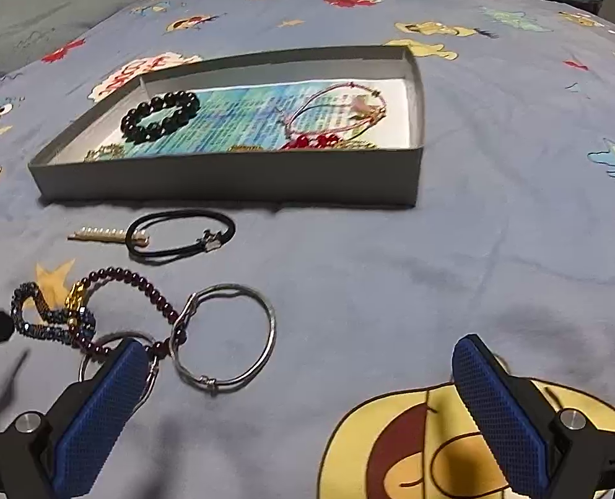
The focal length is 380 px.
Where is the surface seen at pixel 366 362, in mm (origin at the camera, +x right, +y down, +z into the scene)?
(23, 43, 141)

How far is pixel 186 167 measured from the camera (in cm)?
20.8

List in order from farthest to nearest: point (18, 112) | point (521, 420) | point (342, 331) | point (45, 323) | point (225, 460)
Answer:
point (18, 112)
point (45, 323)
point (342, 331)
point (225, 460)
point (521, 420)

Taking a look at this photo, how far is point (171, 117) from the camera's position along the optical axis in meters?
0.307

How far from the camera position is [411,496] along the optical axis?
4.28 inches

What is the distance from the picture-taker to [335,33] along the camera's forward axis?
477 millimetres

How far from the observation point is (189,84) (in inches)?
14.34

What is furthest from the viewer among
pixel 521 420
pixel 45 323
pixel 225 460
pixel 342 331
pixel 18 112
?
pixel 18 112

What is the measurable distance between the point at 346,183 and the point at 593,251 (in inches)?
5.63

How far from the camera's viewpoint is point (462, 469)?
0.111 meters

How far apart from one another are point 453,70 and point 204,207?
296mm

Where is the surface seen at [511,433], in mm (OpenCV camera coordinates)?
(47, 43, 72)

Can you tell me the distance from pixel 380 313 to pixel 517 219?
99 millimetres

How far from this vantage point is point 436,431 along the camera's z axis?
0.398 feet

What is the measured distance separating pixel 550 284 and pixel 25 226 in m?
0.341

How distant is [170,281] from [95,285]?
0.157ft

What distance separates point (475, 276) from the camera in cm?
16.1

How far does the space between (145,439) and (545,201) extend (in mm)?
240

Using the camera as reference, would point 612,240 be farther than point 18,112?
No

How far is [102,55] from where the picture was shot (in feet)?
1.846

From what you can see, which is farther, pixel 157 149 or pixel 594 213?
pixel 157 149

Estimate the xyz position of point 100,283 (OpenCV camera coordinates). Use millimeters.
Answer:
(-113, 19, 186)

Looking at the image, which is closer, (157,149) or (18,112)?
(157,149)
